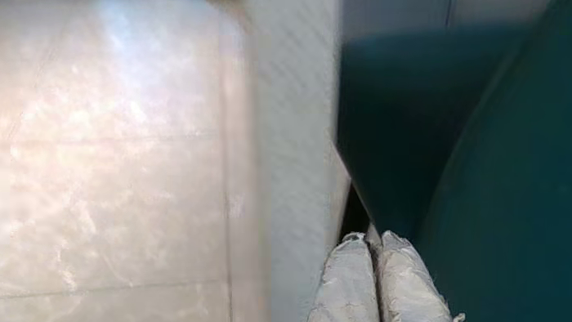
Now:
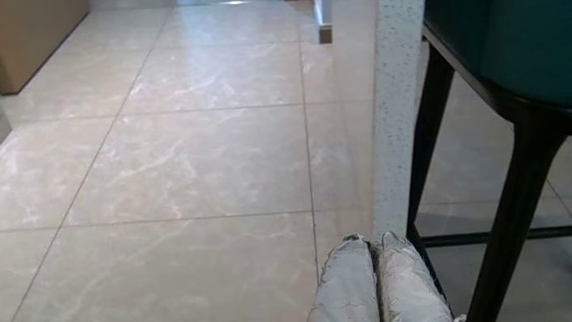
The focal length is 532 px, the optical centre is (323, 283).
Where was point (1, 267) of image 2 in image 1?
out of view
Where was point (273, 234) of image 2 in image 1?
[183, 312]
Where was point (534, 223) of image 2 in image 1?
hidden
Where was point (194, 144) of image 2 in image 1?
[95, 187]
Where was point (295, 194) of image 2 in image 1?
[210, 257]
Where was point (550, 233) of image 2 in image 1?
out of view
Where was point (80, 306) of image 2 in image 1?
out of view
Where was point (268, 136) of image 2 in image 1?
[181, 177]
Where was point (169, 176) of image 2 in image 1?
[63, 230]
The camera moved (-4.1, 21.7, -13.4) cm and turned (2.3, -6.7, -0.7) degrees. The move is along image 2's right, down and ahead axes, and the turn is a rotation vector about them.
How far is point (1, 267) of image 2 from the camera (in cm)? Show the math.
Match in image 1: out of view, so can't triangulate
Estimated depth ≈ 118.8 cm
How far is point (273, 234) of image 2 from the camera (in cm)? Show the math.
Match in image 1: (183, 312)
Lens distortion: small
With the camera's turn undone = (183, 312) rotated by (-2.3, 6.7, 0.7) degrees = (247, 331)
Parallax in y = 331 − 234 = 97 px
Pixels from centre = 331 − 283 = 48 px
Depth = (focal length × move down − pixels from centre × move ahead) ÷ parallax = (532 × 21.7 − 48 × (-13.4)) ÷ 97 = (11544.4 − (-643.2)) ÷ 97 = 12187.6 ÷ 97 = 125.6 cm
